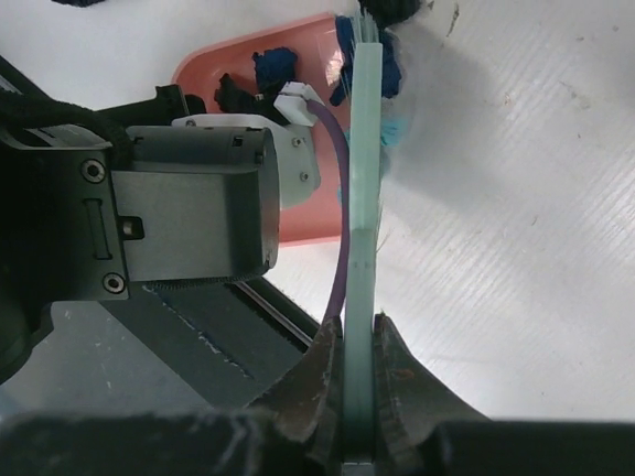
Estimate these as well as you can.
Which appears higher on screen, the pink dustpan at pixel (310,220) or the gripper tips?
In the picture, the pink dustpan at pixel (310,220) appears higher than the gripper tips.

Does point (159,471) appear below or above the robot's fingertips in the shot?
In the shot, point (159,471) is below the robot's fingertips.

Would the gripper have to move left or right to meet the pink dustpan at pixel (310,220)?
My answer: left.

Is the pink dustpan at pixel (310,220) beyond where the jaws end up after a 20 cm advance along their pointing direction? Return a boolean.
False

